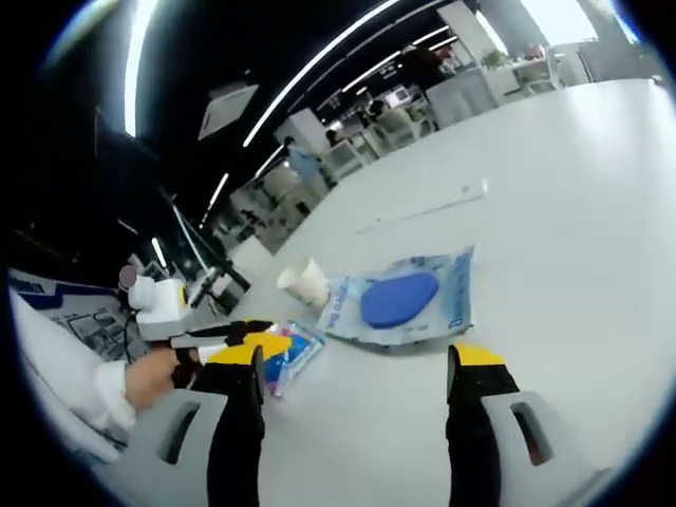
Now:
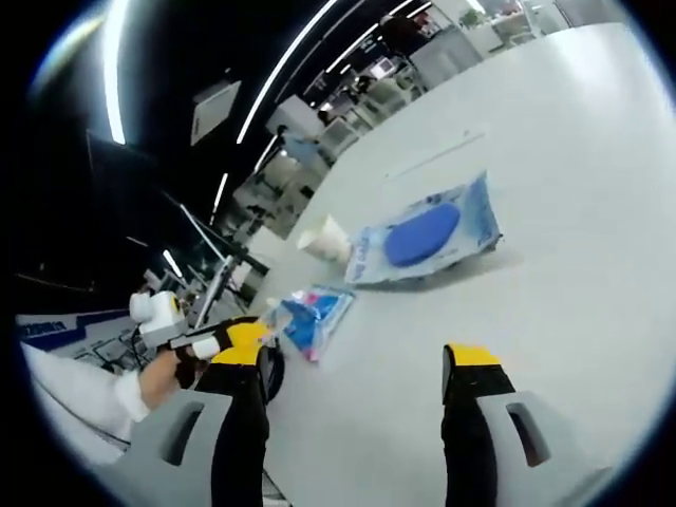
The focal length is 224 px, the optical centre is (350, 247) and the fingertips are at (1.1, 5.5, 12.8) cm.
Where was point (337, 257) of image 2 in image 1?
[313, 302]
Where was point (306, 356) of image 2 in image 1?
[271, 390]
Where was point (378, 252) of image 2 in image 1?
[354, 306]
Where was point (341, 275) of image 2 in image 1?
[316, 318]
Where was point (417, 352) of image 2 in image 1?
[383, 409]
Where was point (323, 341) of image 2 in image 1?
[289, 380]
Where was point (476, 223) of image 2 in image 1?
[451, 304]
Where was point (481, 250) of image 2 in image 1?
[450, 334]
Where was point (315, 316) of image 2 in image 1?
[283, 356]
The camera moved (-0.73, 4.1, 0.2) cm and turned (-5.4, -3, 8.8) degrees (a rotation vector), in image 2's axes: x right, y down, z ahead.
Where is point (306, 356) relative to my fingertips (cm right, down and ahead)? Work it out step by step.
In image 1: (271, 390)
Lens distortion: too large to triangulate
Depth by eye ≈ 27.3 cm
Right of the camera ≈ -5.9 cm
Down from the camera ≈ 14.7 cm
Offset = (right, down, depth) - fingertips = (-5.9, 14.7, 27.3) - (1.1, 5.5, 12.8) = (-7.0, 9.2, 14.5) cm
Would closing now pinch that exact spot? no
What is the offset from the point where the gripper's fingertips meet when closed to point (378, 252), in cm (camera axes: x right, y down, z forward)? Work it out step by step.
In image 1: (354, 306)
Lens distortion: small
Without the rotation = (354, 306) rotated by (5.4, 3, -8.8) degrees = (373, 282)
Shift in y = 282 - 252 = 30 px
Pixels from centre = 282 - 247 = 35 px
Depth = (focal length · move down - pixels from centre · move ahead) / shift = (224 · 4.1 - 35 · 0.2) / 30 = (918.4 - 7) / 30 = 911.4 / 30 = 30.4 cm
Right of the camera = (x - centre x) · depth / focal length = (378 - 350) · 30.4 / 224 = 3.8 cm
Down from the camera = (y - centre y) · depth / focal length = (252 - 247) · 30.4 / 224 = 0.7 cm
Offset = (right, down, depth) - fingertips = (3.8, 0.7, 30.4) - (1.1, 5.5, 12.8) = (2.7, -4.8, 17.6) cm
Would closing now pinch that exact spot? no
